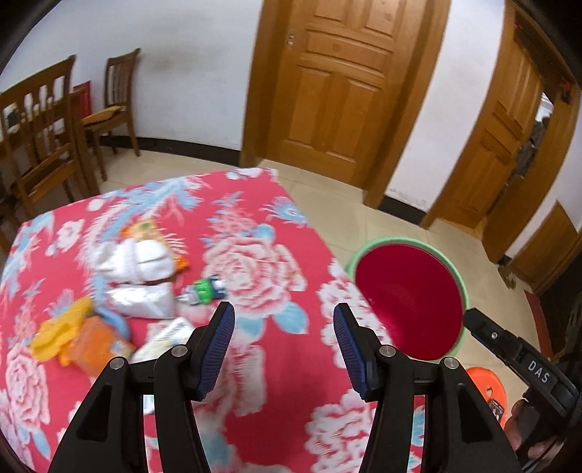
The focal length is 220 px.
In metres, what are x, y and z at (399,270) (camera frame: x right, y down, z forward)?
(0.233, 0.044, 0.420)

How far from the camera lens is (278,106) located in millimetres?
1299

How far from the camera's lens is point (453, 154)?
98.4 centimetres

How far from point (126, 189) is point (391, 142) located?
1312 mm

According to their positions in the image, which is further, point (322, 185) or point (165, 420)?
point (322, 185)

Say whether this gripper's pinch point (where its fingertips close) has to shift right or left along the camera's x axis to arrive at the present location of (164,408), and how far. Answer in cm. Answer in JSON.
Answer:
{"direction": "left", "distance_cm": 3.5}

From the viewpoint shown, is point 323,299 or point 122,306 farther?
point 323,299

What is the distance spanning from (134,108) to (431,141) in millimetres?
2125

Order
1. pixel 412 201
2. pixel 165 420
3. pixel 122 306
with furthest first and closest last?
1. pixel 412 201
2. pixel 122 306
3. pixel 165 420

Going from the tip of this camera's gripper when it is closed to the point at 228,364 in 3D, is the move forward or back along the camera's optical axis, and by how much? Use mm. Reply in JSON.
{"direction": "forward", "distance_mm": 52}

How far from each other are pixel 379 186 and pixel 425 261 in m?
1.060

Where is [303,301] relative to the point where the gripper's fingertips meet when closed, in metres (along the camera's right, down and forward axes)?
(0.020, 0.023, 0.113)

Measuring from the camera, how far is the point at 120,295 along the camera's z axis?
0.555 ft

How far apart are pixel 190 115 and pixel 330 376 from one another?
1648mm

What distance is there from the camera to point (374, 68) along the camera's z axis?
95.0 cm

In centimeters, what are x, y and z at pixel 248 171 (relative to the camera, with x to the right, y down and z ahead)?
(-7.3, -15.0, 41.3)

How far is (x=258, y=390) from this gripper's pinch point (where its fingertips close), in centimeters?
10.3

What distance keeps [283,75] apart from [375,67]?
0.585m

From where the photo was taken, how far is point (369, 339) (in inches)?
3.32

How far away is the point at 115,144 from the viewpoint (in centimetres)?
146.2

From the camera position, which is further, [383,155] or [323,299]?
[383,155]

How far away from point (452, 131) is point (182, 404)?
148.3 cm

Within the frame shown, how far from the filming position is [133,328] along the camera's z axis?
0.181 m

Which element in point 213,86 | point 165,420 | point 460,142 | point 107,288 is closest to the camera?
point 165,420

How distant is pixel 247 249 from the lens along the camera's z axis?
0.280 metres

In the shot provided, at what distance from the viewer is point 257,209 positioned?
0.338 m

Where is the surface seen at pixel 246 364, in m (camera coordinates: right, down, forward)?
(-0.037, 0.106, 0.186)
